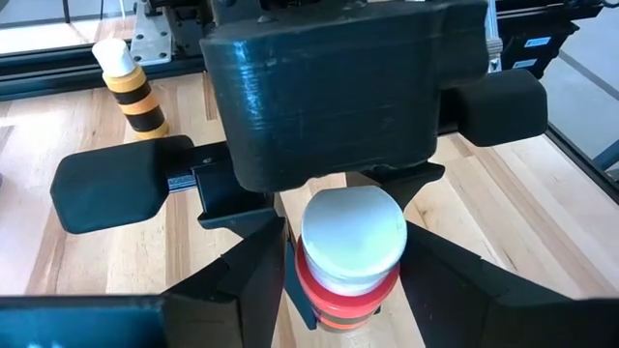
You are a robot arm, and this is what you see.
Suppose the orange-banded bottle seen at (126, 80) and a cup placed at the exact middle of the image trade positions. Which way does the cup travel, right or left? Left
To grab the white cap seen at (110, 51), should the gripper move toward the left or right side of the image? Left
